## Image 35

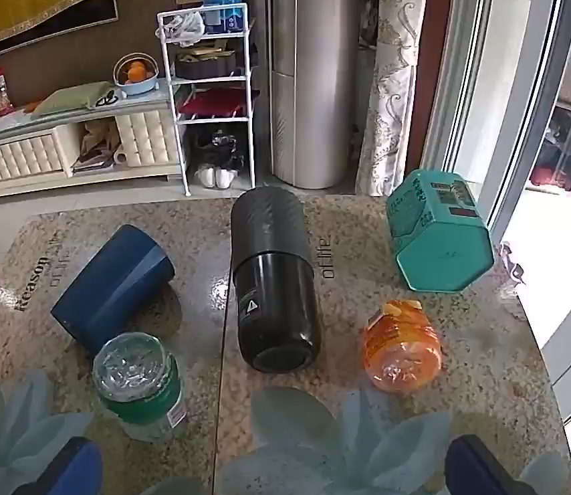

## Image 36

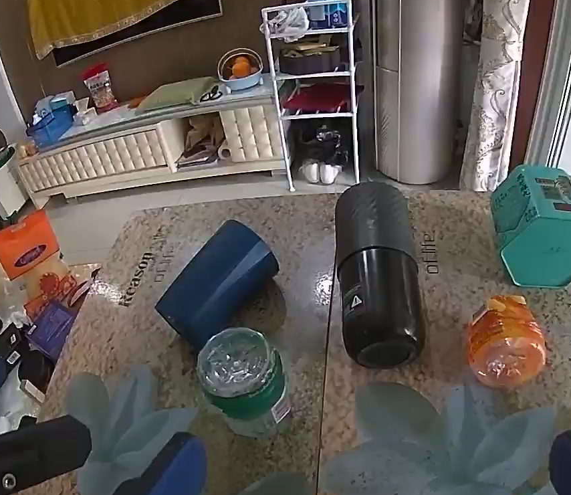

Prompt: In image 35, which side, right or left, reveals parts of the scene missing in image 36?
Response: right

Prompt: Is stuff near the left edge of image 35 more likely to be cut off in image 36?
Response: no

